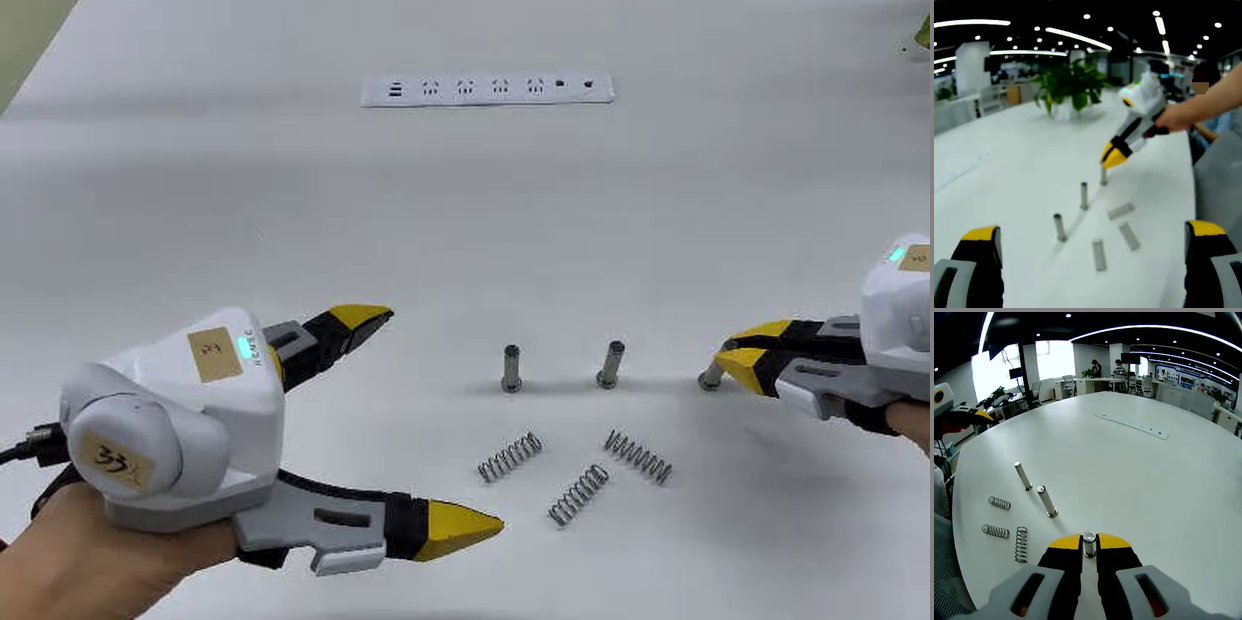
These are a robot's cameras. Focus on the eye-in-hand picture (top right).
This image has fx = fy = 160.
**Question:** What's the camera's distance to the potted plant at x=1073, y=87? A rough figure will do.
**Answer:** 66 centimeters.

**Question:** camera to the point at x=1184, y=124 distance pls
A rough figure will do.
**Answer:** 28 centimeters.

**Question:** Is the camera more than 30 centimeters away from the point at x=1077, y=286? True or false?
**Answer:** False.

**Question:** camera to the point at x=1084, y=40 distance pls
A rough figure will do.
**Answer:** 470 centimeters.

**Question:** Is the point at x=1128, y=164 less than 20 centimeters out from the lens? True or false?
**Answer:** False.

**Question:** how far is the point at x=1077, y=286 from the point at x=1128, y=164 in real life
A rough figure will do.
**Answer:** 33 centimeters.

